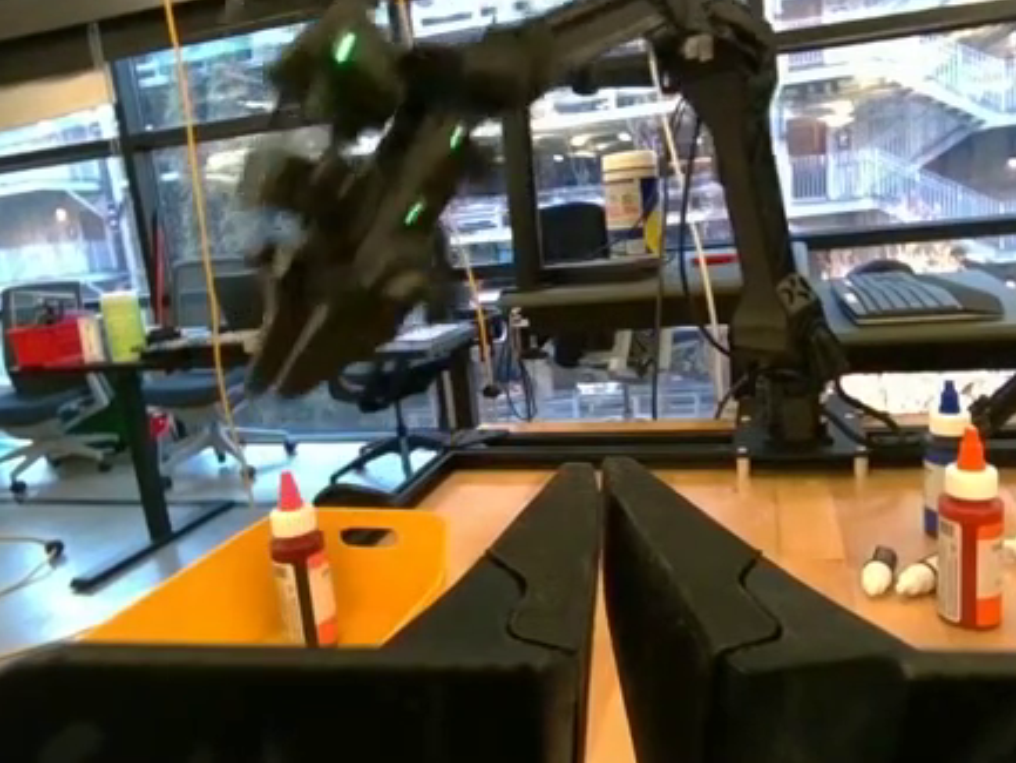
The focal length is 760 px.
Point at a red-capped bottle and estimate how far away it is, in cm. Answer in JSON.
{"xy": [299, 552], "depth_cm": 48.0}
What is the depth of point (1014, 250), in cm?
300.2
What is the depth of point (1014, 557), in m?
0.52
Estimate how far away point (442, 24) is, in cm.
326.7
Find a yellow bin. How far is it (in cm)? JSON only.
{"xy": [210, 609], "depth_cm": 46.1}
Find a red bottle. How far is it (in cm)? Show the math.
Pixel: (972, 508)
Edge pixels: (969, 628), (974, 428)
Size in the image = √((974 − 969)² + (628 − 428)²) = 200 px
Real size ≈ 11.9 cm
Distance from the camera = focal length × real size / size in the image = 760 × 11.9 / 200 = 45.2 cm
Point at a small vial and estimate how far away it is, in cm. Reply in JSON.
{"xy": [878, 574], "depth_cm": 49.9}
